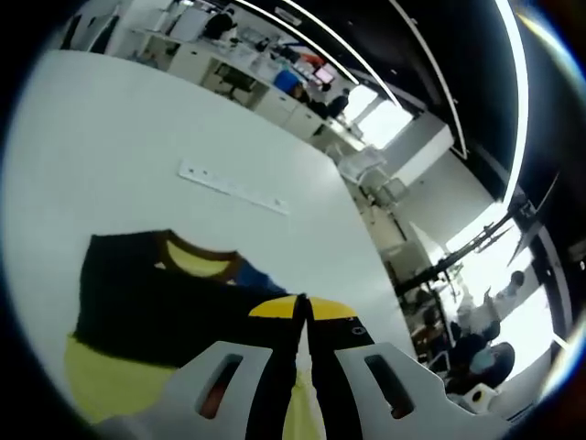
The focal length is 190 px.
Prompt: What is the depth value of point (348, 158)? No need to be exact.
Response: 84 in from the camera.

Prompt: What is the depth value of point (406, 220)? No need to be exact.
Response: 175 in from the camera.

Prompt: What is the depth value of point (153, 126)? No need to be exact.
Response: 14 in from the camera.

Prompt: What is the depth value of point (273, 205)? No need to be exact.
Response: 19 in from the camera.

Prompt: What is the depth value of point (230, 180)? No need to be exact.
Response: 17 in from the camera.

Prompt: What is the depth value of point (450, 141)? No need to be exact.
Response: 129 in from the camera.

